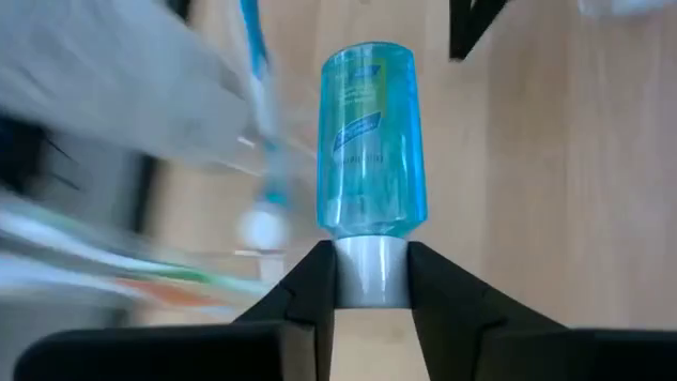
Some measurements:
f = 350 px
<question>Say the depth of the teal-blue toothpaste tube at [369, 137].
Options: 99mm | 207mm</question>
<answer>99mm</answer>
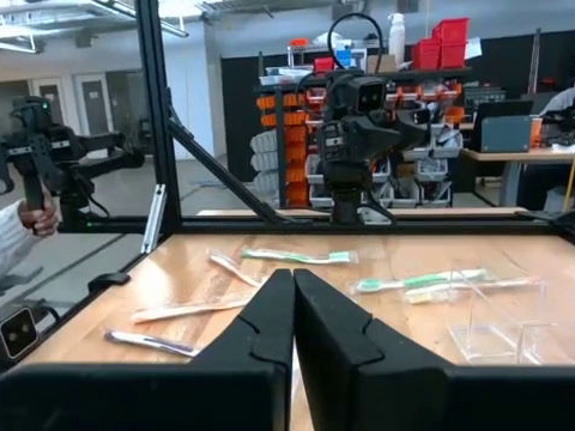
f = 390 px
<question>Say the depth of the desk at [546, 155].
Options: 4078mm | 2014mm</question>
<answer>2014mm</answer>
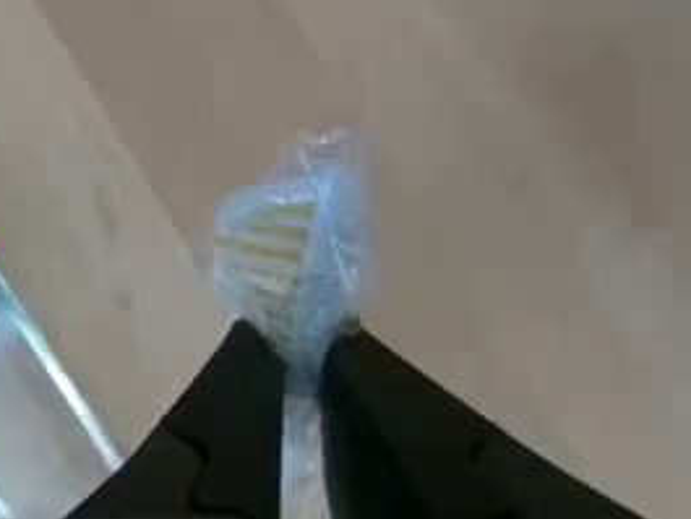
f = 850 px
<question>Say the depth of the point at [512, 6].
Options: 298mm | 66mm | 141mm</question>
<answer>141mm</answer>
